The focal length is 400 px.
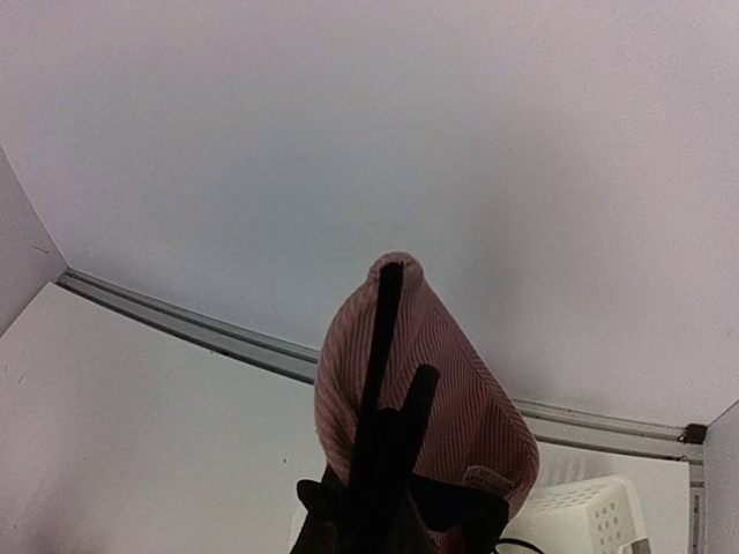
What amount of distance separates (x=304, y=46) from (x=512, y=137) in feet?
0.52

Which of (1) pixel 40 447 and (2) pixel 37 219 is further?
(2) pixel 37 219

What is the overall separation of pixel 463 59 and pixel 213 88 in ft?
0.68

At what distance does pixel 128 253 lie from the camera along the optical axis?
539 mm

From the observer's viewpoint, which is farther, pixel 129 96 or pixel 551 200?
pixel 129 96

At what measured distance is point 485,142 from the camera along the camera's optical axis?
0.830 feet

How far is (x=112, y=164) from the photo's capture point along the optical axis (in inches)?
16.18

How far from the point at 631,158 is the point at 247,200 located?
0.33 m

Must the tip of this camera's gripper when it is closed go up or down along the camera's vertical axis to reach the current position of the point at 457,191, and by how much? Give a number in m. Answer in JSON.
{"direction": "up", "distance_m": 0.116}

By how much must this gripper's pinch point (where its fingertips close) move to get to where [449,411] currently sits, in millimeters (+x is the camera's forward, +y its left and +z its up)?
(24, -27, 9)

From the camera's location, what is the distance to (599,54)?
182mm

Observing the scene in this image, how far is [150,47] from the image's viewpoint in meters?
0.28

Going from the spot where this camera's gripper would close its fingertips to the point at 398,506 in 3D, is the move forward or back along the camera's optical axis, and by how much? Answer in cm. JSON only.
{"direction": "back", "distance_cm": 2.3}

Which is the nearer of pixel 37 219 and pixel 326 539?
pixel 326 539

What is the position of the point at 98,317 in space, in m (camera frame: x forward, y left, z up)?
(0.559, 0.437, -0.066)

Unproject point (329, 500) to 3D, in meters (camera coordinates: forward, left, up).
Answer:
(0.073, 0.007, -0.046)

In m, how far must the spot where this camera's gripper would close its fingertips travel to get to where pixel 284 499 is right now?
0.33

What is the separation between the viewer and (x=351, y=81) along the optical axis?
0.26 metres

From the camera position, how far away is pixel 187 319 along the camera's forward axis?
562 millimetres

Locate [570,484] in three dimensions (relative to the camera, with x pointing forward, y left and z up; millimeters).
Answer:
(268, -174, -171)

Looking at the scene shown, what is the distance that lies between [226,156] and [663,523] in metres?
0.59

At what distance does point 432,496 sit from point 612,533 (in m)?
0.31

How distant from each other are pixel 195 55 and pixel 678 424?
26.02 inches

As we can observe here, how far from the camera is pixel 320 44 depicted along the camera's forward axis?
0.24 metres

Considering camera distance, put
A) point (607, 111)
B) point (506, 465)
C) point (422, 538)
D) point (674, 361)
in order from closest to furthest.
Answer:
point (422, 538), point (506, 465), point (607, 111), point (674, 361)

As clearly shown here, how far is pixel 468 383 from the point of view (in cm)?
12.2

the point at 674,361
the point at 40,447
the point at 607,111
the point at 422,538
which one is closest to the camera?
the point at 422,538
